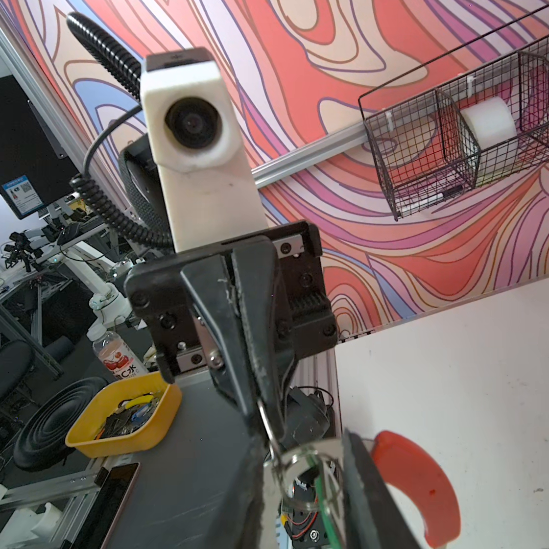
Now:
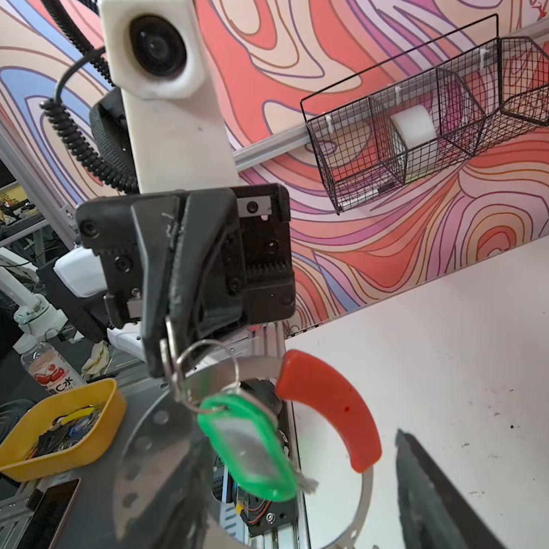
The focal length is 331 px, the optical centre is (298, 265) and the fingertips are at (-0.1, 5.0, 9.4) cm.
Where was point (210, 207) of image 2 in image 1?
[257, 263]
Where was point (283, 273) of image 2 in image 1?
[322, 305]
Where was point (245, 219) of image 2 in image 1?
[281, 260]
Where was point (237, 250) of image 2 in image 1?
[282, 294]
